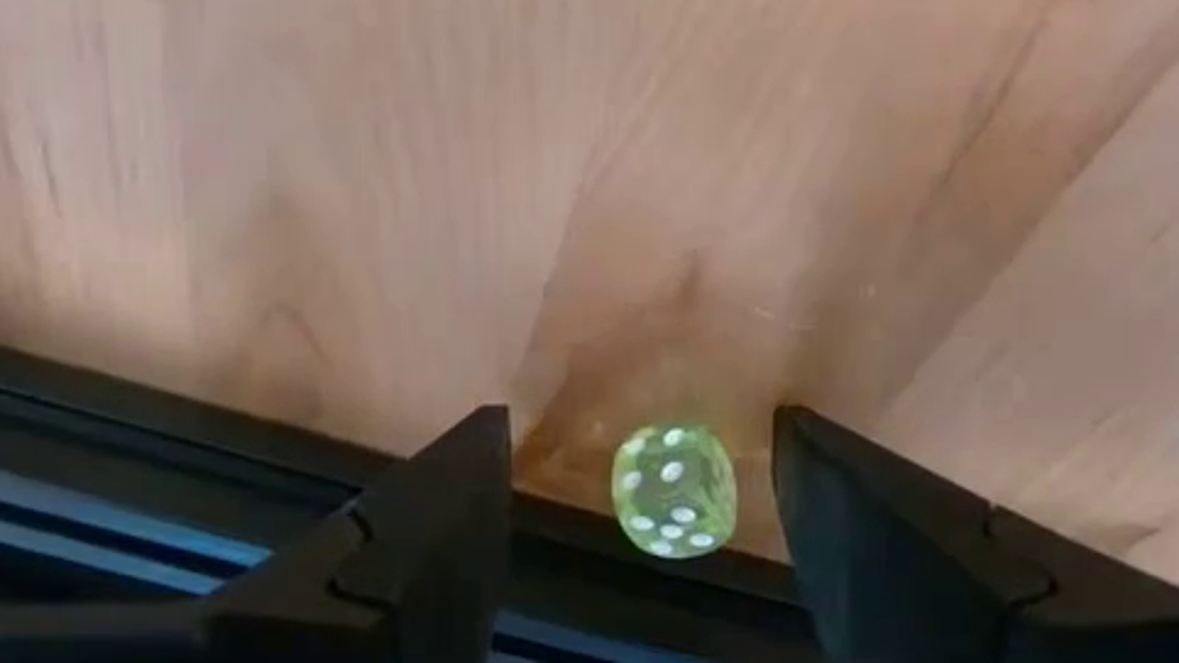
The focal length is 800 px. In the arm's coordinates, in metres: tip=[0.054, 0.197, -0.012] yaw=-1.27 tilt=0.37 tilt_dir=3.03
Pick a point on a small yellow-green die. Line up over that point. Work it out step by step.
Small yellow-green die: pixel (671, 490)
Spot straight below the gripper: (655, 440)
Gap right in the image ≈ 0.002 m
Gap up in the image ≈ -0.003 m
Image right, in the arm's axes = (cos(yaw), sin(yaw)) = (cos(-1.27), sin(-1.27)) = (0.296, -0.955)
Image up, in the arm's axes = (-sin(yaw), cos(yaw)) = (0.955, 0.296)
Move = gap right × image right + gap up × image up = 0.002 × (0.296, -0.955) + (-0.003) × (0.955, 0.296) = (-0.002, -0.003) m
New position = tip + move = (0.054, 0.197) + (-0.002, -0.003) = (0.052, 0.194) m
Distance to move = √((-0.002)² + (-0.003)²) = 0.004 m
Lined up already (within 0.02 m)? 0.004 < 0.02, so yes
